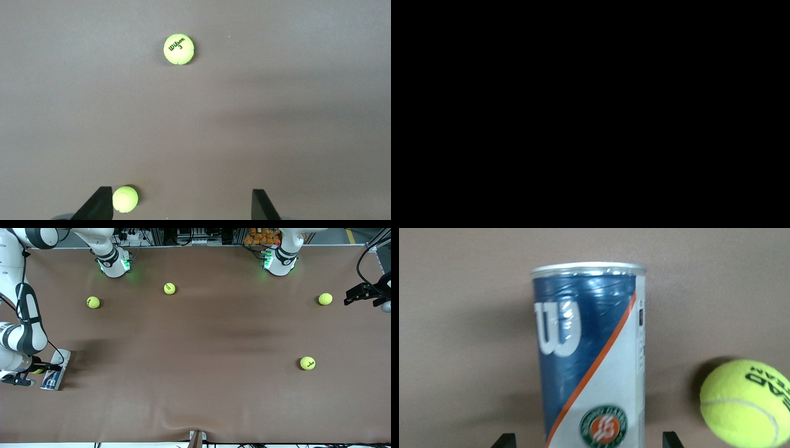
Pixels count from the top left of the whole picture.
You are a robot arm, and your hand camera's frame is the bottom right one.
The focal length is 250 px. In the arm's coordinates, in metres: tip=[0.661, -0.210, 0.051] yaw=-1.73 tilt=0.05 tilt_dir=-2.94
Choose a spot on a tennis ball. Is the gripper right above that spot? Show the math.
Tennis ball: at (749, 404)
Where the gripper would land: (589, 436)
Error right in the image ≈ 0.105 m
Error up in the image ≈ 0.019 m
Image right, in the arm's axes = (cos(yaw), sin(yaw)) = (cos(-1.73), sin(-1.73)) = (-0.159, -0.987)
Image up, in the arm's axes = (-sin(yaw), cos(yaw)) = (0.987, -0.159)
Move = error right * image right + error up * image up = 0.105 * (-0.159, -0.987) + 0.019 * (0.987, -0.159) = (0.002, -0.107) m
Goal = tip + move = (0.661, -0.210) + (0.002, -0.107) = (0.663, -0.317) m
Length of the move = sqrt(0.002^2 + (-0.107)^2) = 0.107 m
Lined up (within 0.02 m)? 0.107 >= 0.02, so no
